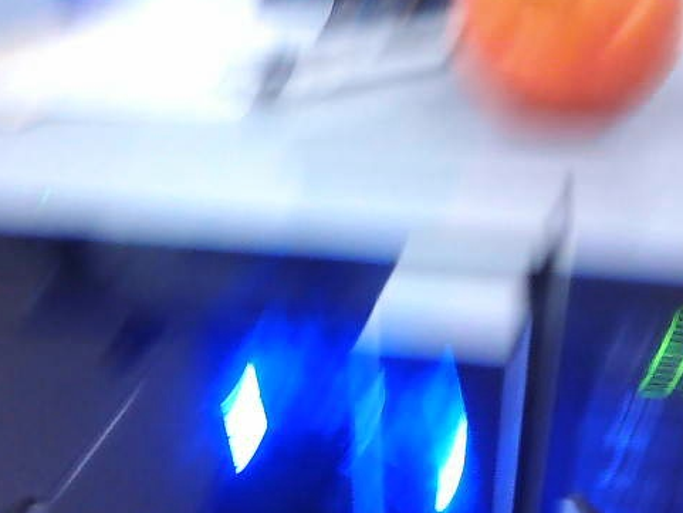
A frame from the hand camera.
When the wrist drifts left in the image from above the blurred orange near x=568, y=4, is it going away from or toward the handle? -> toward
If I tell a helper to swap the blurred orange near x=568, y=4 with the handle, in which direction would they carry the blurred orange near x=568, y=4 across the image, right or left? -> left
